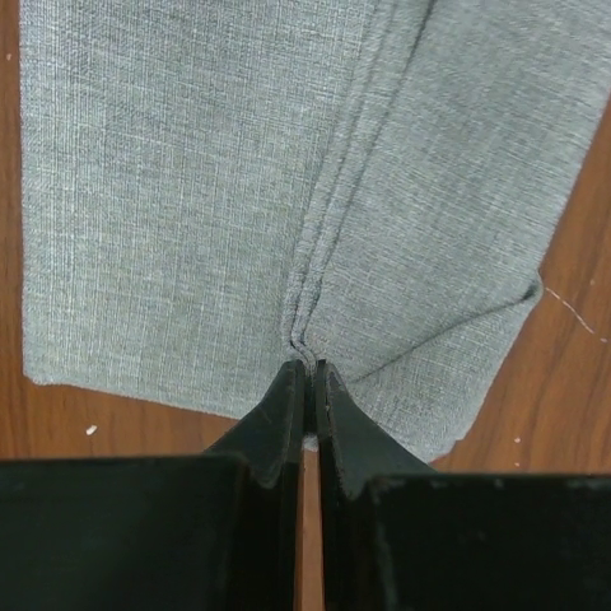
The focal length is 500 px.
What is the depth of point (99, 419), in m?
0.202
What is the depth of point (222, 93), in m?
0.159
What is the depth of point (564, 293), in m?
0.187
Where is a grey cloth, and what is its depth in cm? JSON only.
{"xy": [264, 183], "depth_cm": 16.8}
